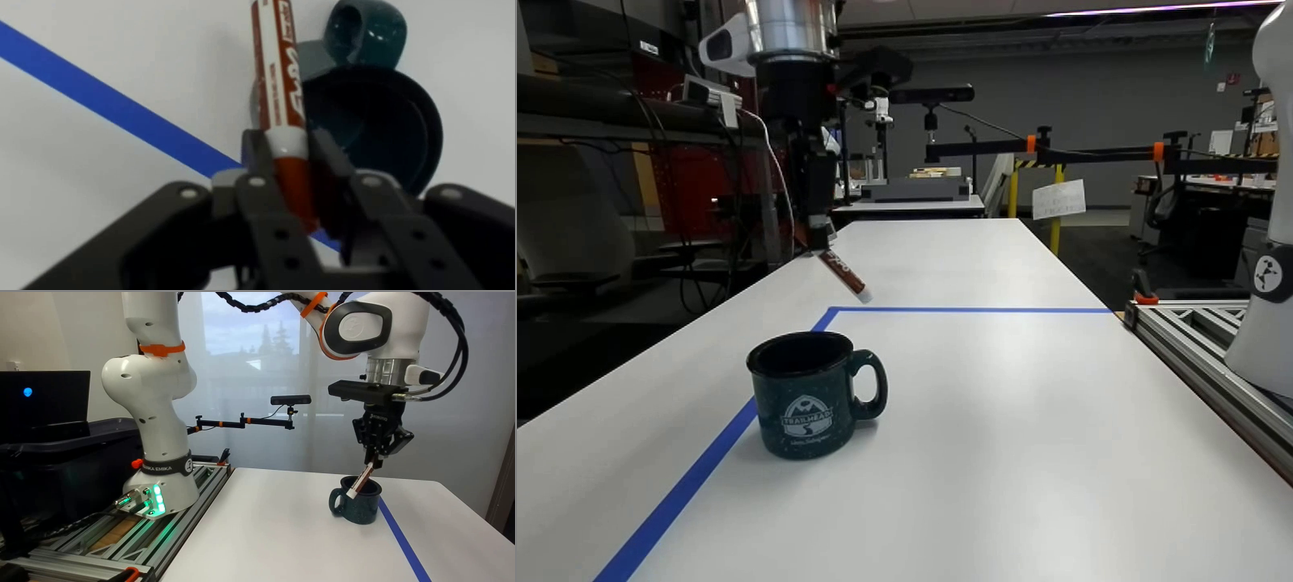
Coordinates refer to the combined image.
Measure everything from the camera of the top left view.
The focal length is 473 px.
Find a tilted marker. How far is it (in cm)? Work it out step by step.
Location: (279, 83)
Edge pixels: (258, 104), (303, 98)
Apparent size = √((303 - 258)² + (104 - 98)²) = 45 px
Real size ≈ 1.6 cm
Distance from the camera = focal length · real size / apparent size = 473 · 1.6 / 45 = 16.8 cm
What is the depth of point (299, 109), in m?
0.173
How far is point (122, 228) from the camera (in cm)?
10.6
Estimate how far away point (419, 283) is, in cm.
8.3
